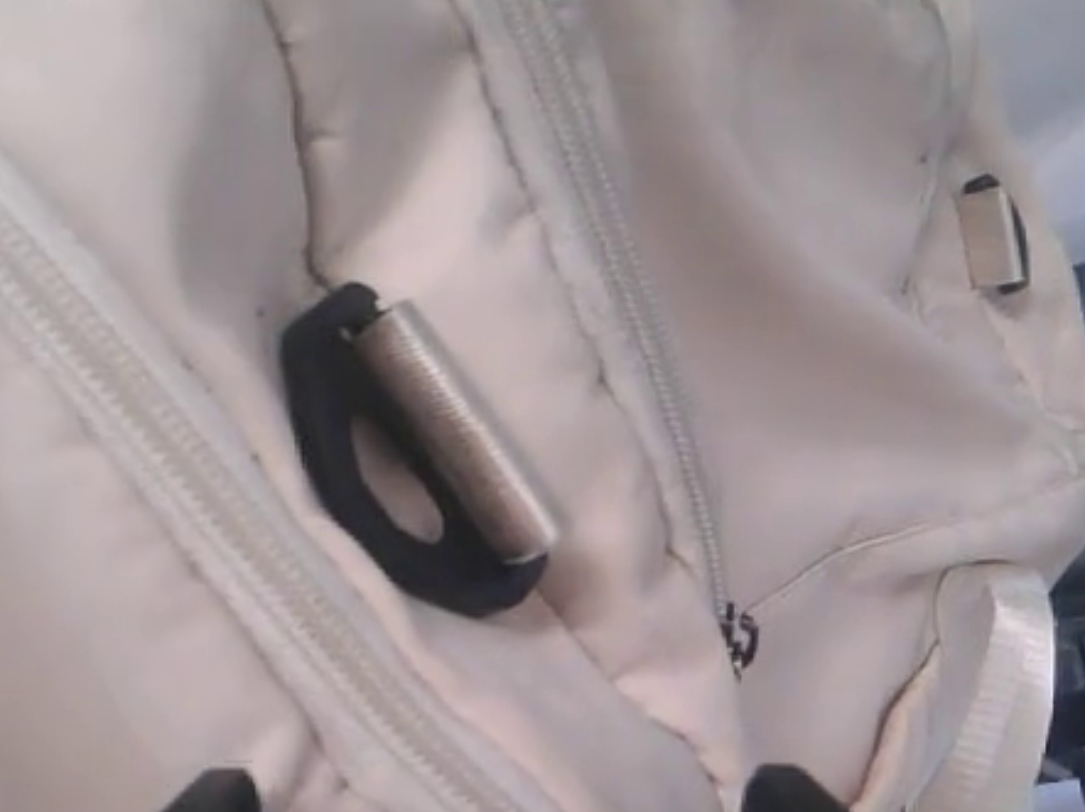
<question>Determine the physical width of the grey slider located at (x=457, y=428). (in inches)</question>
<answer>In reality, the grey slider located at (x=457, y=428) is 0.4 in wide.</answer>
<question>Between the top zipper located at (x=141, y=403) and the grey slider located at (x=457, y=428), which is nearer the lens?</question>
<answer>From the camera's viewpoint, the closer of the grey slider located at (x=457, y=428) and the top zipper located at (x=141, y=403) is the top zipper.</answer>
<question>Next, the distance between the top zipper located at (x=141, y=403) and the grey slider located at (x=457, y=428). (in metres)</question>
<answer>The 3D distance between the top zipper located at (x=141, y=403) and the grey slider located at (x=457, y=428) comes to 0.048 m.</answer>
